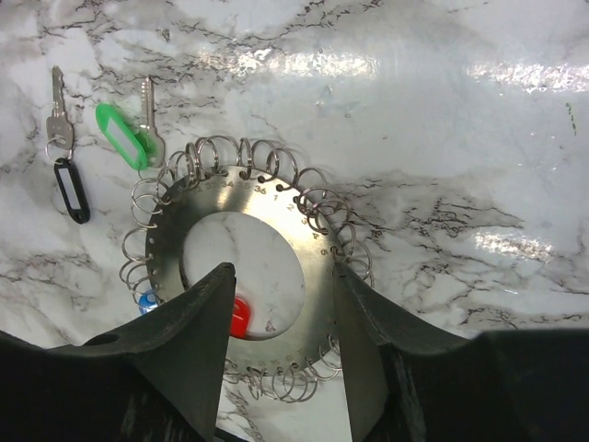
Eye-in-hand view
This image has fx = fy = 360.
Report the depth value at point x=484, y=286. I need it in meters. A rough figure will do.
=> Roughly 0.18 meters from the viewpoint.
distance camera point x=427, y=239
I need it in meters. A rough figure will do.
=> 0.18 meters or so.
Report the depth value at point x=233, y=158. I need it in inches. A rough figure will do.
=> I'd estimate 8 inches.
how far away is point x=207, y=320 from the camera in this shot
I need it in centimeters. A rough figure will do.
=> Approximately 10 centimeters.
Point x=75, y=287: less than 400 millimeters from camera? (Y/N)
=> Y.
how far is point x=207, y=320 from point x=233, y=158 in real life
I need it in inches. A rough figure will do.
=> Somewhere around 5 inches.
